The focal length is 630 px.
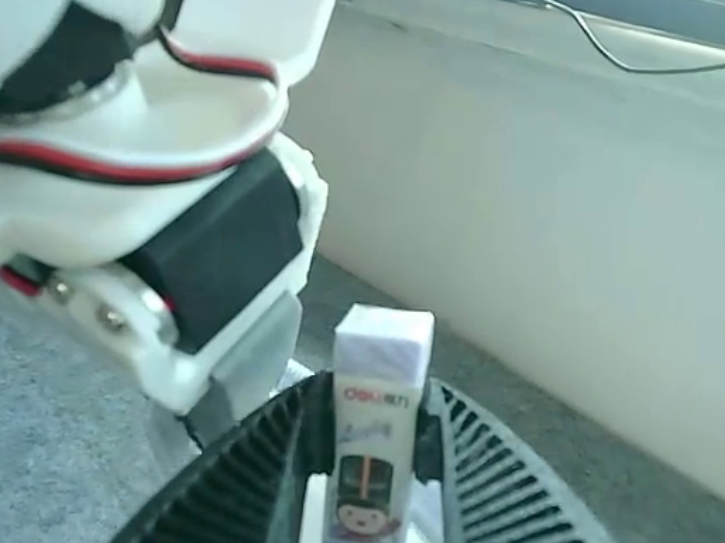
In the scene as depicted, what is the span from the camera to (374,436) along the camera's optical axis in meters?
0.12

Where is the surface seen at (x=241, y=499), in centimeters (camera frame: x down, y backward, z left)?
(3.3, -9.3, 1.7)

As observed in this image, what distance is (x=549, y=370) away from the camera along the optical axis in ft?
1.64

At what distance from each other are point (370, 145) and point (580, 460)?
325 mm

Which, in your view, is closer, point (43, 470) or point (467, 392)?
point (43, 470)

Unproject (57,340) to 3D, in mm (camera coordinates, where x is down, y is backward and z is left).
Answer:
(49, -466, 216)

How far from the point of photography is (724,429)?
0.41m

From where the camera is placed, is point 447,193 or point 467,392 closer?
point 467,392

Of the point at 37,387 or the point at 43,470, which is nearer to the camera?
the point at 43,470

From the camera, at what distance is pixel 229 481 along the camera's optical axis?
96 mm

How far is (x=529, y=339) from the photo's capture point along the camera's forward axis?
19.94 inches

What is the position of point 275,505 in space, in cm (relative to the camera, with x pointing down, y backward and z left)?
(3.4, -9.3, 1.2)

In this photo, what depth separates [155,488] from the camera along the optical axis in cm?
35.9

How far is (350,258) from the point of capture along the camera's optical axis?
643 millimetres

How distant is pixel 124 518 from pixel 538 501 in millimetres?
304

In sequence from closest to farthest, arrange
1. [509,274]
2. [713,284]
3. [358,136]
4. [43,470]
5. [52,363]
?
1. [43,470]
2. [713,284]
3. [52,363]
4. [509,274]
5. [358,136]

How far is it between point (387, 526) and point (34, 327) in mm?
424

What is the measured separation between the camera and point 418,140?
0.54 metres

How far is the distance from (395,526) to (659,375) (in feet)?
1.21

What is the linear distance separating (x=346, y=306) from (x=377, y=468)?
0.45 metres

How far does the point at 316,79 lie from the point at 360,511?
0.55m

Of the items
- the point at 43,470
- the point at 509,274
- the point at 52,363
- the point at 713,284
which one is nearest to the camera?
the point at 43,470

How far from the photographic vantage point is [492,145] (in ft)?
1.61
